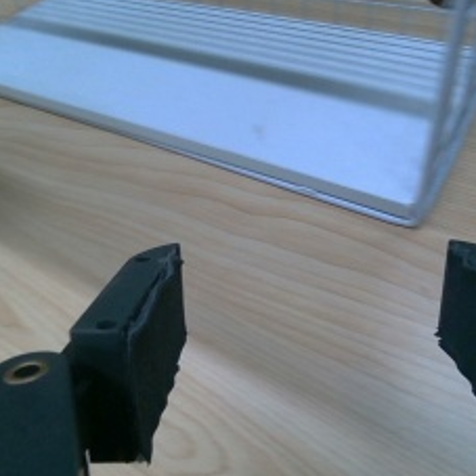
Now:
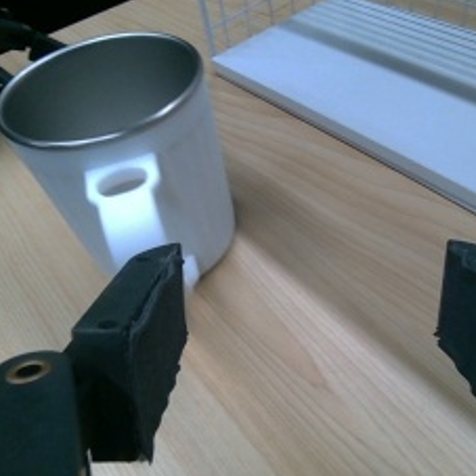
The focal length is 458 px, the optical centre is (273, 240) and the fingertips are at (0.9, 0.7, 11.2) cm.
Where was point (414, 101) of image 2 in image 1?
[121, 68]
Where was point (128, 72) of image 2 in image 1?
out of view
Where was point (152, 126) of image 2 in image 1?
out of view
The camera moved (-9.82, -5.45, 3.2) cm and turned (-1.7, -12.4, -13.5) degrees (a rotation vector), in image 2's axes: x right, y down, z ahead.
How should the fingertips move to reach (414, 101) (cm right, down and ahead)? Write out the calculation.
In image 1: (121, 68)
Lens distortion: small
Corrected for the turn = (121, 68) rotated by (1.7, 12.4, 13.5) degrees = (267, 40)
Disparity in x = 267 − 414 = -147 px
Pixels from centre = 267 − 273 = -6 px
Depth = (focal length × move right − pixels from centre × move ahead) ÷ disparity = (458 × (-9.82) − (-6) × 3.2) ÷ (-147) = (-4497.56 − (-19.2)) ÷ (-147) = -4478.36 ÷ (-147) = 30.5 cm
Right of the camera = (x − centre x) × depth ÷ focal length = (414 − 273) × 30.5 ÷ 458 = 9.4 cm
Down from the camera = (y − centre y) × depth ÷ focal length = (101 − 240) × 30.5 ÷ 458 = -9.3 cm
Offset = (right, down, depth) − fingertips = (9.4, -9.3, 30.5) − (0.9, 0.7, 11.2) = (8.5, -10.0, 19.3) cm
If I closed now, would that point be between the fingertips? no
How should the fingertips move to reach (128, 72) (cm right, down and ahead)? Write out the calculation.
In image 1: out of view, so can't triangulate
Estimated depth ≈ 21.5 cm
Right of the camera = (x − centre x) × depth ÷ focal length = (128 − 273) × 21.5 ÷ 458 = -6.8 cm
Down from the camera = (y − centre y) × depth ÷ focal length = (72 − 240) × 21.5 ÷ 458 = -7.9 cm
Offset = (right, down, depth) − fingertips = (-6.8, -7.9, 21.5) − (0.9, 0.7, 11.2) = (-7.7, -8.6, 10.3) cm
If I closed now, would that point be between the fingertips? no
